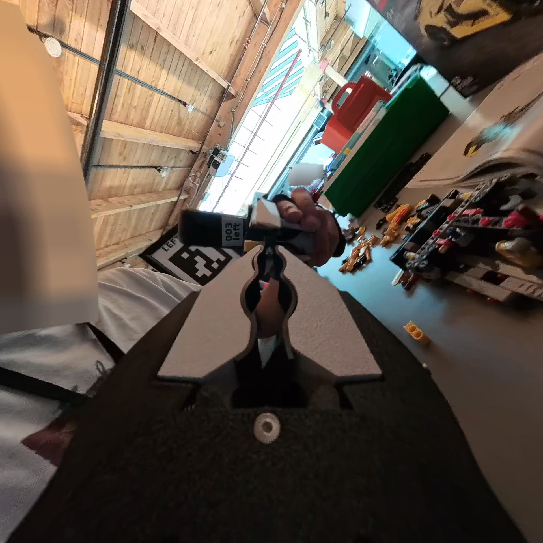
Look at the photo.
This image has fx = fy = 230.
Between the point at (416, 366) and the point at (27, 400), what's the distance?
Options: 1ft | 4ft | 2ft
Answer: 1ft
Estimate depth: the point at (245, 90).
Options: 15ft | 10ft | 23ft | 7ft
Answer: 15ft
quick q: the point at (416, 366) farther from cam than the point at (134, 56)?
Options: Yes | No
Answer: No
